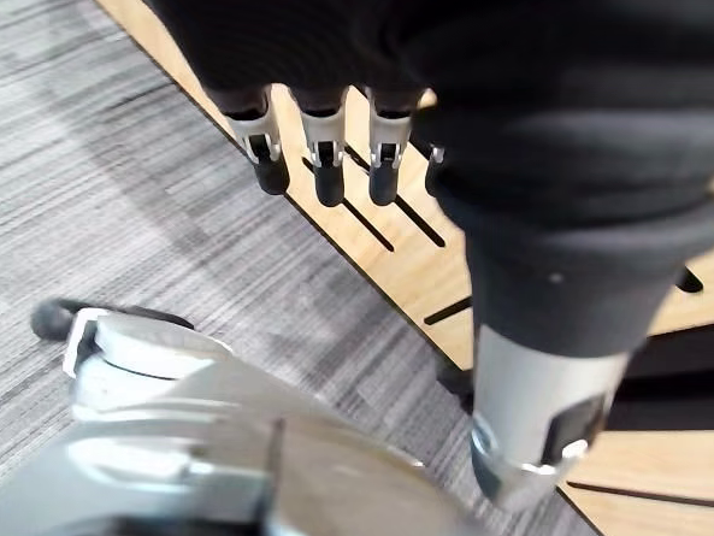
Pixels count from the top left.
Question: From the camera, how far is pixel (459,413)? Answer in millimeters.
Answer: approx. 713 millimetres

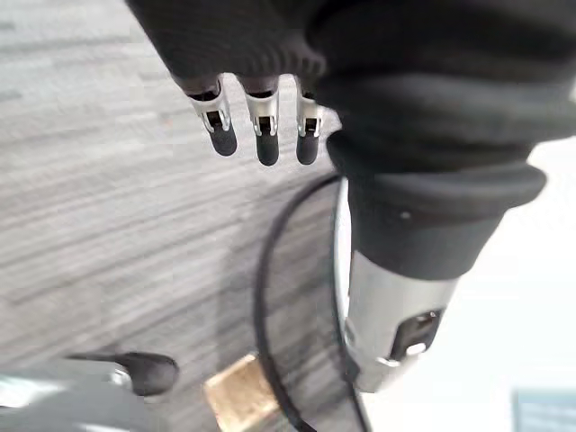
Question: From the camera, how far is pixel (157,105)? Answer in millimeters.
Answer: approx. 662 millimetres

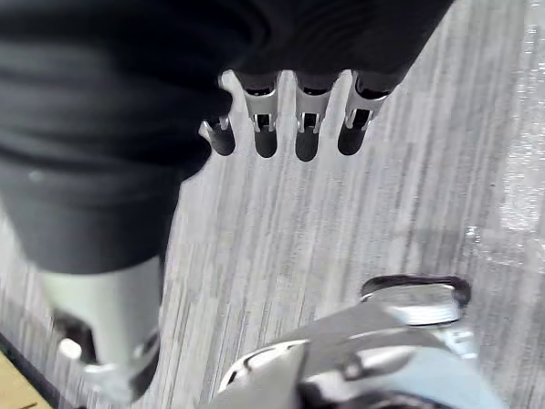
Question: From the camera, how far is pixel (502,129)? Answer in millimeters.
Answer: approx. 488 millimetres

